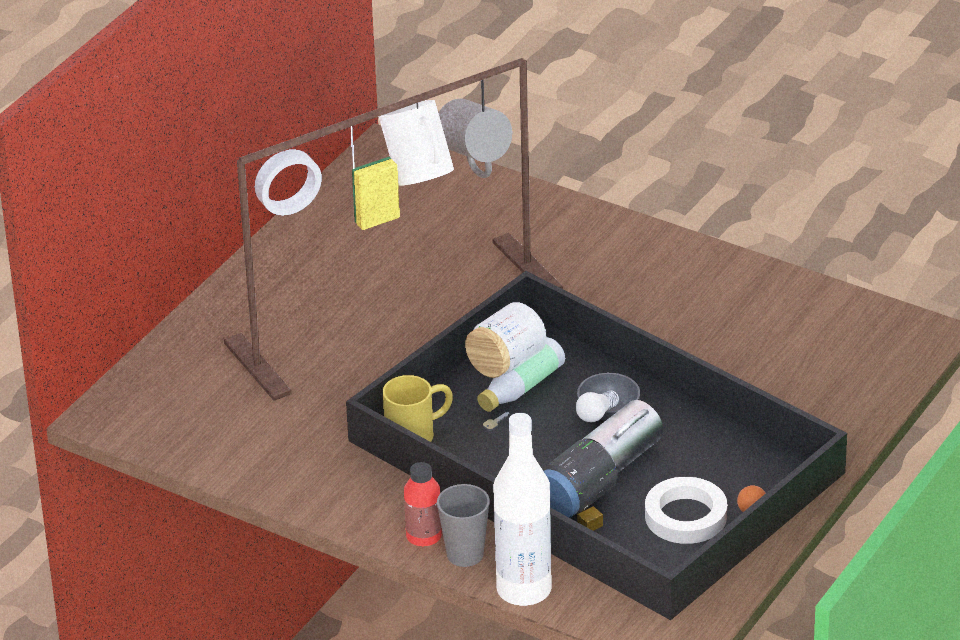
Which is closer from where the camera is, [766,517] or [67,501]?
[766,517]

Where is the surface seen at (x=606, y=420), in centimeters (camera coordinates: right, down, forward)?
(18.2, 14.4, 522.7)

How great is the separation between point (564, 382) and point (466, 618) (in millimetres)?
1002

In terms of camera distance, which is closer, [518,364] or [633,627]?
[633,627]

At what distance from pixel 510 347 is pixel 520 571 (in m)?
0.429

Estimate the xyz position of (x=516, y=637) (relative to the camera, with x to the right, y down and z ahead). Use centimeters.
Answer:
(6.3, 54.4, 624.4)

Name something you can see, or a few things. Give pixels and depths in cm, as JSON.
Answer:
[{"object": "mug", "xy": [417, 142], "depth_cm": 532.5}, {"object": "jar", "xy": [506, 340], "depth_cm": 527.8}]

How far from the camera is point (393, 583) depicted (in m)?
6.360

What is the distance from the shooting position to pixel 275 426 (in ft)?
17.489

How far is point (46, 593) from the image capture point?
636.2cm

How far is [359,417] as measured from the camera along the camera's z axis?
17.227ft

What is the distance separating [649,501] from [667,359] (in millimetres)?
290

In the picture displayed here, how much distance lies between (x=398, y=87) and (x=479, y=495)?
2.601 m

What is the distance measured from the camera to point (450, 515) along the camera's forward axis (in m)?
5.017

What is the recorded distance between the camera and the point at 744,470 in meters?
5.222

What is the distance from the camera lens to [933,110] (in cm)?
744.2

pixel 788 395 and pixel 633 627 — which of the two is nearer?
pixel 633 627

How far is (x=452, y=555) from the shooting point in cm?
507.3
